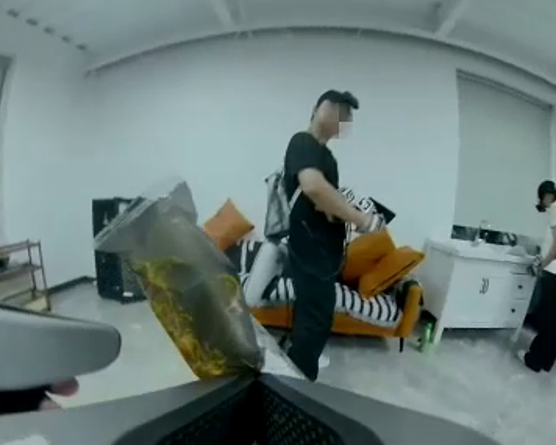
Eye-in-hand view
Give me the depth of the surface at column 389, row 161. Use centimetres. 199.8 cm, roughly.
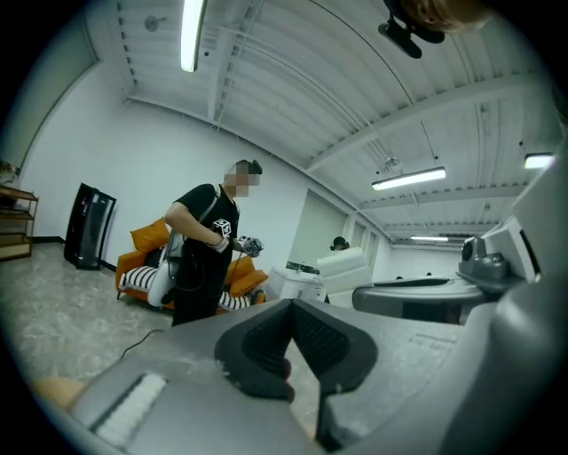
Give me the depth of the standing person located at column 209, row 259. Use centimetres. 72.1 cm, roughly.
